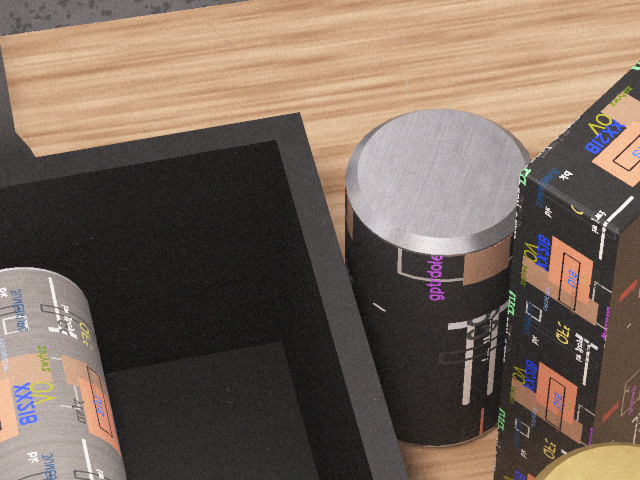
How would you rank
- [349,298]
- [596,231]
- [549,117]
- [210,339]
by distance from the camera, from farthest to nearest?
[549,117], [210,339], [349,298], [596,231]

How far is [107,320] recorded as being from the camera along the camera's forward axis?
946mm

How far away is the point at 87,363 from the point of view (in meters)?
0.849

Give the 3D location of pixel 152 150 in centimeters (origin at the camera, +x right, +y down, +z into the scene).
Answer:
(-5.8, -3.1, 88.6)

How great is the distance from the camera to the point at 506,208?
2.843 feet

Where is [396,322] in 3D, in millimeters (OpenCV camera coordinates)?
(27, 29, 894)

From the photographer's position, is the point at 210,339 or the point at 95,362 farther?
the point at 210,339

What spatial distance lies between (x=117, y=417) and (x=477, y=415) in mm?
135

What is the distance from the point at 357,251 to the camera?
2.904ft

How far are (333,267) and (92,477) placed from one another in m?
0.111

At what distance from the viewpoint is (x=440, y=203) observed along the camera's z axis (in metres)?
0.868

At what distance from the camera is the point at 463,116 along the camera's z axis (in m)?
0.893

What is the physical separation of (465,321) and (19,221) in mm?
159

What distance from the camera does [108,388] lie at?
0.967 m

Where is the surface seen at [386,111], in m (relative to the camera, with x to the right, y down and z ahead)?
(0.027, -0.053, 1.058)

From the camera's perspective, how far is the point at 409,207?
0.867m

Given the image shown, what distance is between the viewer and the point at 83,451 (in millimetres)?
813

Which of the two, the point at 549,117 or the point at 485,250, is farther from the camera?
the point at 549,117

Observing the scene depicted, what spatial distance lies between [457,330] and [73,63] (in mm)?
260

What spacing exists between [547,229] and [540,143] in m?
0.240

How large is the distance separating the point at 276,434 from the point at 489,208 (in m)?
0.141

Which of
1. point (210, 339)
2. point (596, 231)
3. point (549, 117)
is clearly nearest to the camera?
point (596, 231)
